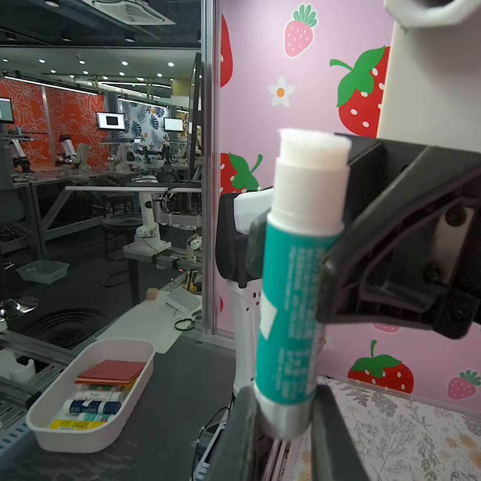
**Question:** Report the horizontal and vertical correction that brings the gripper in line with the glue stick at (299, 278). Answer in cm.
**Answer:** 0.4 cm to the right, then 4.6 cm up

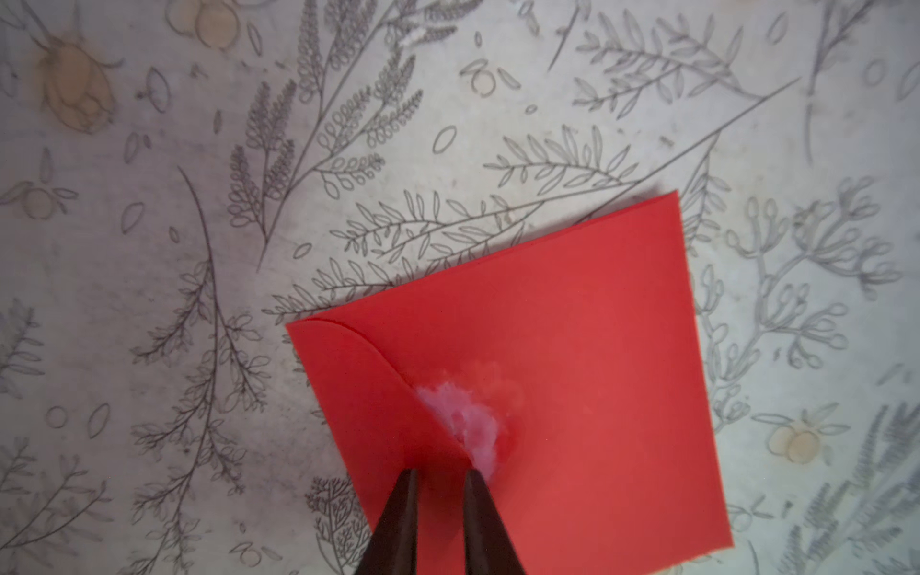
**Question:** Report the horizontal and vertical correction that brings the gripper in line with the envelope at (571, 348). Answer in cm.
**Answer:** 3.4 cm to the right, then 3.6 cm up

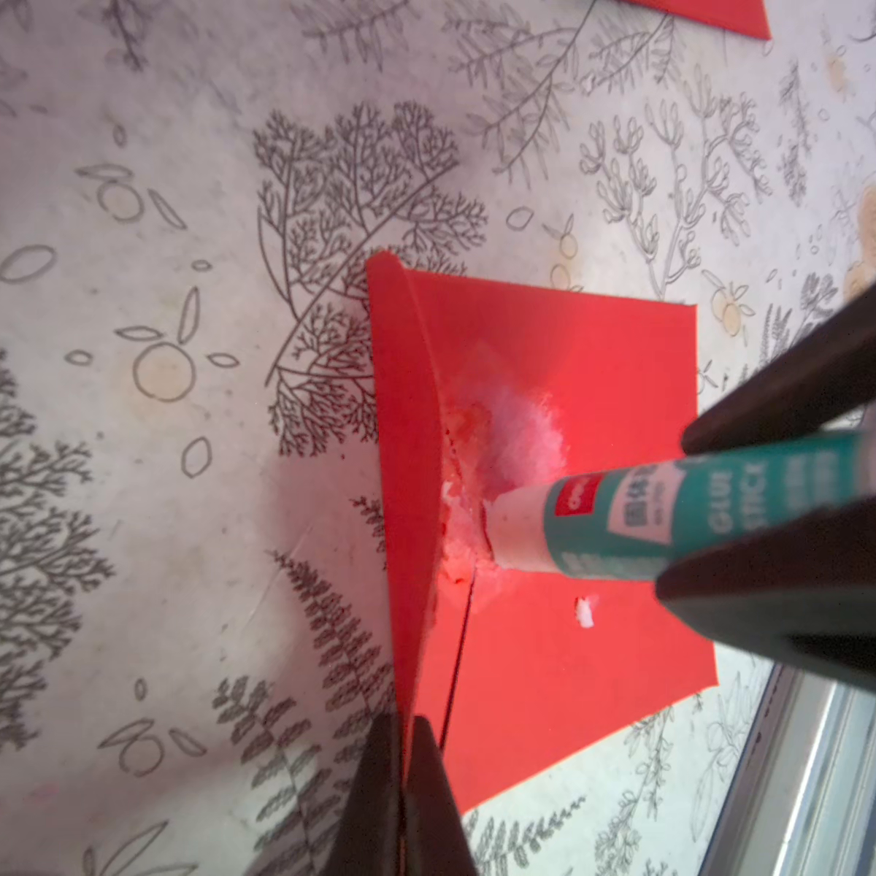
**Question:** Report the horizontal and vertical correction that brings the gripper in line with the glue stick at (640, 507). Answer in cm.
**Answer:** 3.2 cm to the right, then 5.1 cm up

